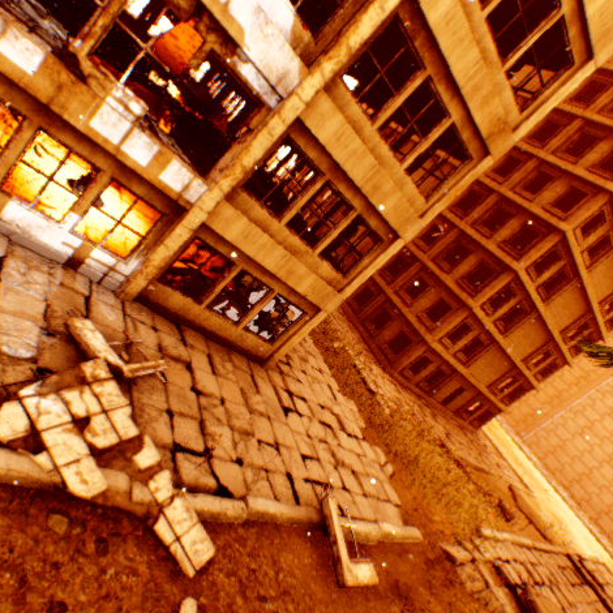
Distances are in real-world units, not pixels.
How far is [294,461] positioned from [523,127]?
1027 cm

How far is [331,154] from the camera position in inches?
374

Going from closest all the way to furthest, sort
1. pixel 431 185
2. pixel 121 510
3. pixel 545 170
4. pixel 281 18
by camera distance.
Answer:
pixel 121 510 → pixel 281 18 → pixel 545 170 → pixel 431 185

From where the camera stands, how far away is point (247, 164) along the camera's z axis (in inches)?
349

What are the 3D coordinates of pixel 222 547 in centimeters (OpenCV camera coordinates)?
(-141, 402, 674)

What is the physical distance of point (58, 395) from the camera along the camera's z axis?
604 centimetres

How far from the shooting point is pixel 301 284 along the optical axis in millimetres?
11505

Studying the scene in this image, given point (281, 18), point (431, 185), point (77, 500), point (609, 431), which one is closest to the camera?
point (77, 500)

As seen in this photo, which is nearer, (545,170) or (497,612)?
(497,612)

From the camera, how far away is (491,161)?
11274mm

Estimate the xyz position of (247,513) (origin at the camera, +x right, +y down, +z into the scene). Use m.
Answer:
(-1.11, 3.86, 7.58)

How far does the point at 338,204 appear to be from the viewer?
46.7 ft

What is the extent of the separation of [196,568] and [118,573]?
1.20 metres

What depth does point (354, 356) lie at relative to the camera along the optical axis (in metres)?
21.7

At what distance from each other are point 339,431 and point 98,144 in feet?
35.1

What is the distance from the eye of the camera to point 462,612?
1067 centimetres

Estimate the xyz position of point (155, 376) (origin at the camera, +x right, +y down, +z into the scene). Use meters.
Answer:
(-3.14, 1.47, 8.52)

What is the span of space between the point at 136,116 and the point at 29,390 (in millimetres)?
5170

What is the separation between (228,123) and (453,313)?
56.0 feet

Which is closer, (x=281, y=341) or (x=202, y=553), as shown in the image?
(x=202, y=553)

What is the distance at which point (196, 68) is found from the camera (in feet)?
25.3

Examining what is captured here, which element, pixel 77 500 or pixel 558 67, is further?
pixel 558 67

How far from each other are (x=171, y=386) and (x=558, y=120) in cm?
2899
